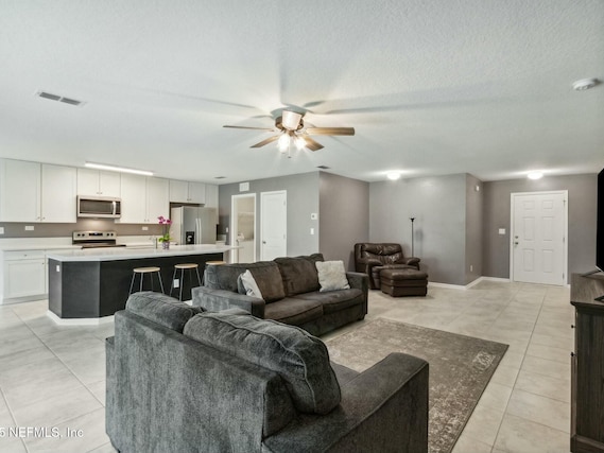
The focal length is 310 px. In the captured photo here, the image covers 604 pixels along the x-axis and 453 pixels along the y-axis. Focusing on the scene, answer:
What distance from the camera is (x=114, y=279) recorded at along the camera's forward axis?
4275 mm

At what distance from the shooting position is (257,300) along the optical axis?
2.94m

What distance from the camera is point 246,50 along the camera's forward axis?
1971mm

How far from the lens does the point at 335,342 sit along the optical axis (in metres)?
3.40

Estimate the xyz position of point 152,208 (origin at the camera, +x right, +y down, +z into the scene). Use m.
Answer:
(-3.30, -0.40, 6.90)

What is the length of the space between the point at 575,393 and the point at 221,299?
2742 millimetres

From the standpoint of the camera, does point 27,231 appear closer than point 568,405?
No

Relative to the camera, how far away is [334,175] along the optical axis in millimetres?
6578

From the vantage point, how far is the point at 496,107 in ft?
9.24

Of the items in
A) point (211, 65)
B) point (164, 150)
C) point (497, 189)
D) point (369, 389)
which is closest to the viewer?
point (369, 389)

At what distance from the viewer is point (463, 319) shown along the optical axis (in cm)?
423

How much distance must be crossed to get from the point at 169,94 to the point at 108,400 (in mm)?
2274

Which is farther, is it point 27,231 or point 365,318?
point 27,231

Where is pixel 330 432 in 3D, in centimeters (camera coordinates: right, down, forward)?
(9, 63, 94)

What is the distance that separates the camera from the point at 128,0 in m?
1.56

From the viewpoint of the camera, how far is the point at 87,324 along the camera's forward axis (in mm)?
4047

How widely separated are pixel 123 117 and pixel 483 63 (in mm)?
3217

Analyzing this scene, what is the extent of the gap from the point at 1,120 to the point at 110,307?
2.47 metres

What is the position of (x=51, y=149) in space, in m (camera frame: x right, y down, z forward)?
(-3.55, -1.10, 4.45)

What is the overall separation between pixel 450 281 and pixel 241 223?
507cm

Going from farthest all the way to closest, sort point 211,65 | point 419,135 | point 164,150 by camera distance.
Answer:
point 164,150 → point 419,135 → point 211,65

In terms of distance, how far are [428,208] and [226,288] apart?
16.4 ft
